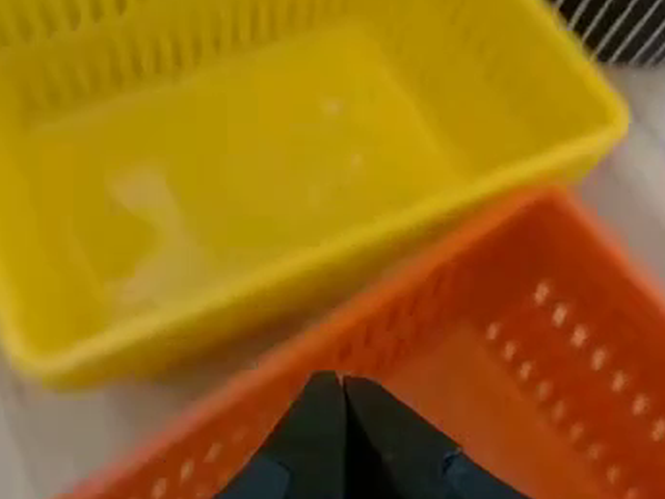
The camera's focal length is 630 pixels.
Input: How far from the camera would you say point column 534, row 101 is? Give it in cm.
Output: roughly 18.0 cm
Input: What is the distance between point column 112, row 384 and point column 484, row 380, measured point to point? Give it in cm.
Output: roughly 11.4 cm
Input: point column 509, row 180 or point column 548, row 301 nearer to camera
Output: point column 509, row 180
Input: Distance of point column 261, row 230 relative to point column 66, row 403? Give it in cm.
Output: roughly 7.9 cm
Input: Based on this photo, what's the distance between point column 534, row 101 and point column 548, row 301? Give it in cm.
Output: roughly 5.5 cm
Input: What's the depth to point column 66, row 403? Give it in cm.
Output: roughly 17.8 cm
